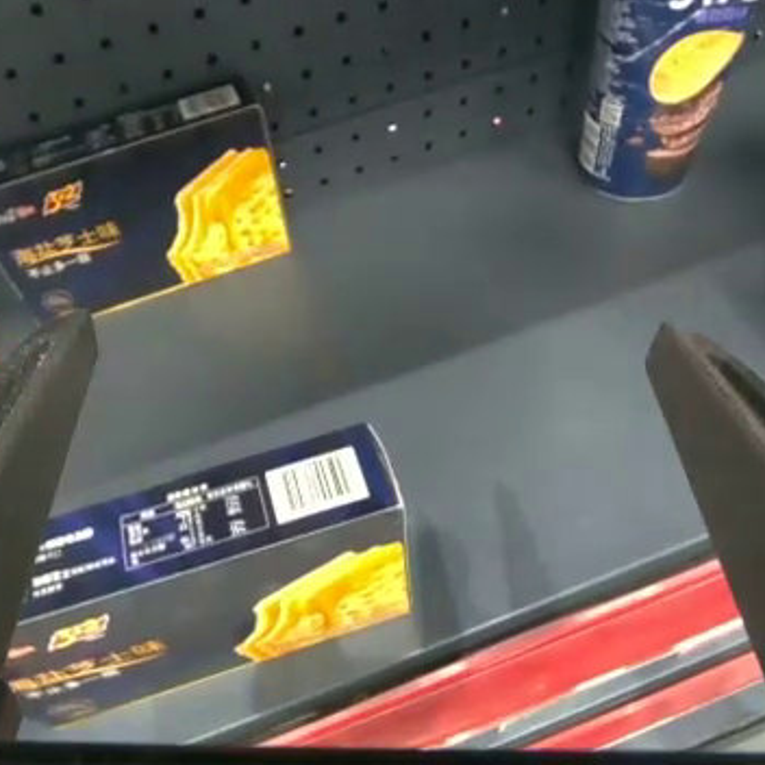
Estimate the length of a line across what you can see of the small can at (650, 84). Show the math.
Actual span: about 6.9 cm
Edges: (592, 76), (721, 95)
Apparent span = sqrt((721 - 592)^2 + (95 - 76)^2) = 130 px
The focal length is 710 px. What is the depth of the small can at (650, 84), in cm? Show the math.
Depth = focal length * actual span / apparent span = 710 * 6.9 / 130 = 37.7 cm
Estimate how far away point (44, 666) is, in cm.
24.0
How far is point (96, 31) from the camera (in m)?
0.34
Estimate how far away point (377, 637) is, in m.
0.30
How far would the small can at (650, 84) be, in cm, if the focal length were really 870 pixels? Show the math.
Depth = focal length * actual span / apparent span = 870 * 6.9 / 130 = 46.2 cm
